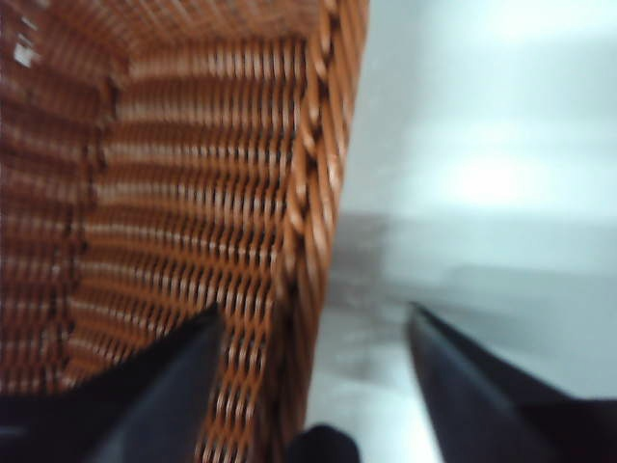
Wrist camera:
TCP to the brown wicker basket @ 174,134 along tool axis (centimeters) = 11.7
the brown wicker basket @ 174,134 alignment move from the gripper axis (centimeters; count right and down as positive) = [-7.1, -3.8]
